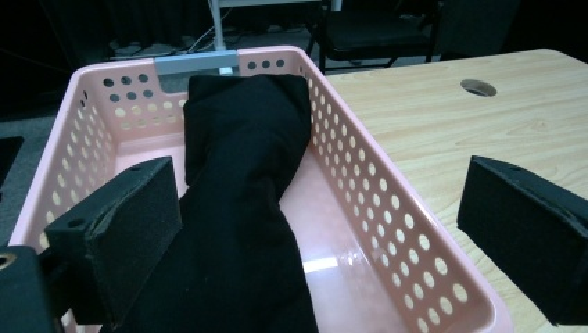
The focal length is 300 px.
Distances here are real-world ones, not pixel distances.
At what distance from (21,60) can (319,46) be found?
3.737 ft

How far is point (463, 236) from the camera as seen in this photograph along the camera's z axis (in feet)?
0.83

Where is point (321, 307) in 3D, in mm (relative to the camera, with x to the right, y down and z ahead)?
(18, 97, 207)

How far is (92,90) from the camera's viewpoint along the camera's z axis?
0.889 ft

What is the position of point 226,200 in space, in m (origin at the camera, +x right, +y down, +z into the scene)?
(-0.041, 0.021, 0.185)

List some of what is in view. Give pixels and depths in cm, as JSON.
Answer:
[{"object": "black cloth", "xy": [243, 201], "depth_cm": 18.8}, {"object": "pink perforated basket", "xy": [361, 172], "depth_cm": 22.4}]

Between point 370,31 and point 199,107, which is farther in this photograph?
point 370,31

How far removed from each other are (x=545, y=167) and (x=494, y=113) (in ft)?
0.33

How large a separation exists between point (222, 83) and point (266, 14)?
2.06 m

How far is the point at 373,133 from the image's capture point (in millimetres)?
350

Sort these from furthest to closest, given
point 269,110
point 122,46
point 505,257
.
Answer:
point 122,46, point 269,110, point 505,257

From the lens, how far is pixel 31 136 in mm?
1257

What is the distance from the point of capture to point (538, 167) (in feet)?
1.05

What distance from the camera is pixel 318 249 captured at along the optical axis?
23.9 cm

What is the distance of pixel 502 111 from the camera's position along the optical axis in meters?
0.40

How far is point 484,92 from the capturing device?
16.93 inches

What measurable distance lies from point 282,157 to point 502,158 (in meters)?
0.25

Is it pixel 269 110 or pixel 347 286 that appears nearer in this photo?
pixel 347 286
